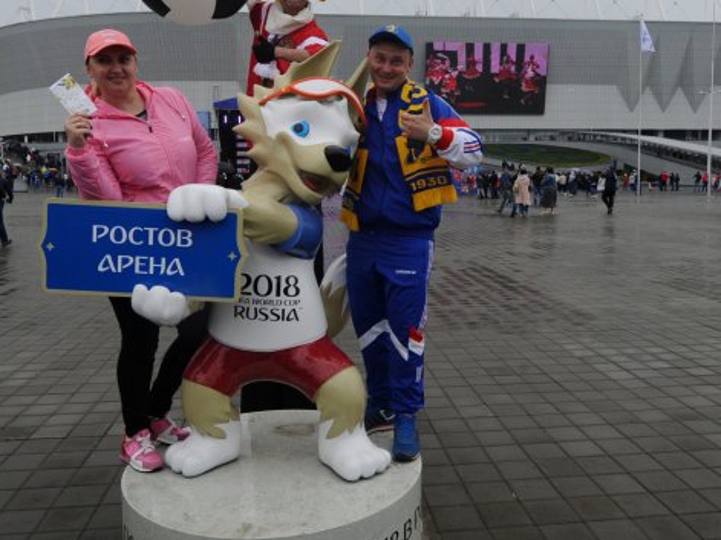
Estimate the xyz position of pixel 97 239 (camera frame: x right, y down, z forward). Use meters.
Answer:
(-1.01, -0.12, 2.72)

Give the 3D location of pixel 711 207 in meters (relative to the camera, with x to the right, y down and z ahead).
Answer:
(13.27, -2.39, 26.96)

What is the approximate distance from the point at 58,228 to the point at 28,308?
636 centimetres

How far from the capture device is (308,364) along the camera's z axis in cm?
305

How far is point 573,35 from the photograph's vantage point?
6350 cm

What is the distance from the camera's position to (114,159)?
3013 mm

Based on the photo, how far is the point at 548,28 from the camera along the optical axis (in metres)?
63.3

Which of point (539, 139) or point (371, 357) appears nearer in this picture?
point (371, 357)

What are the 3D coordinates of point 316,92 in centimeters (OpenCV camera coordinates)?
(-19, -75, 297)

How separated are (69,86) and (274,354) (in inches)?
54.1

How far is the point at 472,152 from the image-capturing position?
321cm

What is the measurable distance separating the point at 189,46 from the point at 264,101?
6028cm

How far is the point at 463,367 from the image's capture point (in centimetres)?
584

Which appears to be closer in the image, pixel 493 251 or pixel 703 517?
pixel 703 517

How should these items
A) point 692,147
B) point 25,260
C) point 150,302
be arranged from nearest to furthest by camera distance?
point 150,302
point 25,260
point 692,147

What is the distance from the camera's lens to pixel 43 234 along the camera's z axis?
8.88 ft

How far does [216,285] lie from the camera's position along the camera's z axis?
9.00ft

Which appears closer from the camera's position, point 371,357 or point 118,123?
point 118,123

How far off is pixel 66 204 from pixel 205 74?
6115 cm

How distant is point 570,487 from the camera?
3690 millimetres

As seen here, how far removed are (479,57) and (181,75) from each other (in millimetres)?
26157

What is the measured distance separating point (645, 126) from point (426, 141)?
69.4m

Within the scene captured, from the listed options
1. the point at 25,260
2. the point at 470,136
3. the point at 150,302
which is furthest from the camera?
the point at 25,260
